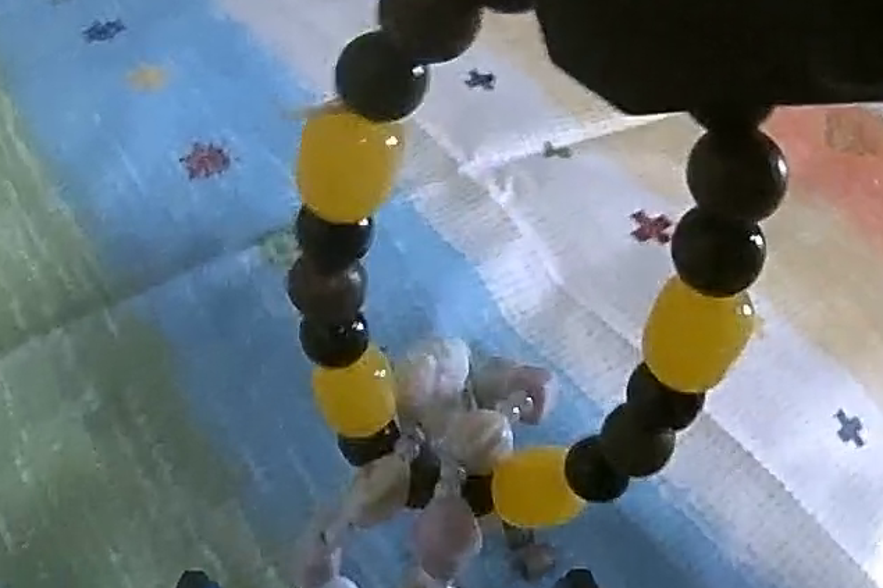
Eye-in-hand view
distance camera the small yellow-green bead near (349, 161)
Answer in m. around 0.095m
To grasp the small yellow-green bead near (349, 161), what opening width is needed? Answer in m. around 0.012m
